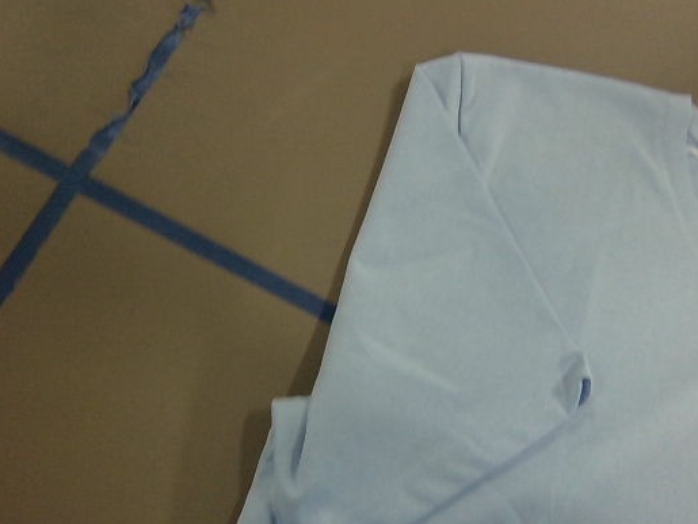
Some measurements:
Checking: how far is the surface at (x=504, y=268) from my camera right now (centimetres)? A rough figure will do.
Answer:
34 cm.
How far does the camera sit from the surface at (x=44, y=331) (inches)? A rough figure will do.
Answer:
11 in.
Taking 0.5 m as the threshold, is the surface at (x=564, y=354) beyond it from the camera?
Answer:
No.
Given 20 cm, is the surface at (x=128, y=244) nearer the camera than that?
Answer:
No.
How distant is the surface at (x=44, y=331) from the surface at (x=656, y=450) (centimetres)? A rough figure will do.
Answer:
31 cm.
